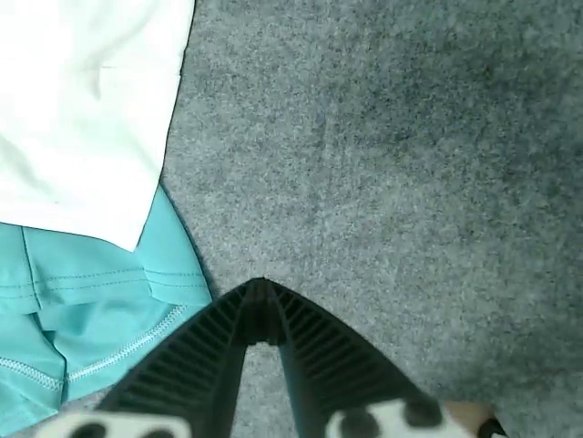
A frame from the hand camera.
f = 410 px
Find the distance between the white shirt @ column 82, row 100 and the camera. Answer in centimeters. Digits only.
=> 21.4
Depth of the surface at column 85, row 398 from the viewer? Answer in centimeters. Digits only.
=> 27.3
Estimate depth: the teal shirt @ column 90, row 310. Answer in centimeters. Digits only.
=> 25.2
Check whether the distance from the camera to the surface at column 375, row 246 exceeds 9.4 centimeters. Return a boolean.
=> true
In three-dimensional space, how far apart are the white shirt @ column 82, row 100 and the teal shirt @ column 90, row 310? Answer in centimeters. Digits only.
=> 12.4
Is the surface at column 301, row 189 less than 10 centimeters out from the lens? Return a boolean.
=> false
